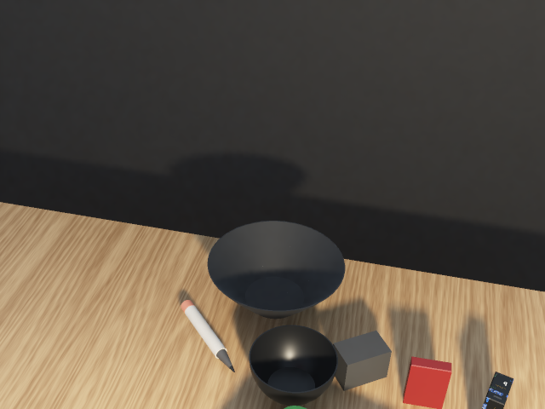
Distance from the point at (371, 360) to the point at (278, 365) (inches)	3.9
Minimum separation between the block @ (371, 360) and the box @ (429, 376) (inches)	1.0
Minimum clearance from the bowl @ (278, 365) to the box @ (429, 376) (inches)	2.8
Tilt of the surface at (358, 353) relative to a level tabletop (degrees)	0
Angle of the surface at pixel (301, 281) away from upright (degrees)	42
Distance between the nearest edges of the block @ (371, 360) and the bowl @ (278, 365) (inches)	0.2
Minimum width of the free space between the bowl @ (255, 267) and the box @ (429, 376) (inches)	4.4
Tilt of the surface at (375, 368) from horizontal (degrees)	90
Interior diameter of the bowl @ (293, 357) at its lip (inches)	3.4
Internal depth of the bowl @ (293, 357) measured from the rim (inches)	1.7
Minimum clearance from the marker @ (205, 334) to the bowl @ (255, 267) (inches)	1.5
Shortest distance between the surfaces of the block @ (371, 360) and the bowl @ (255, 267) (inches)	1.8
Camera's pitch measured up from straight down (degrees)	54
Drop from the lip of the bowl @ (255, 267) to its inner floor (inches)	2.1
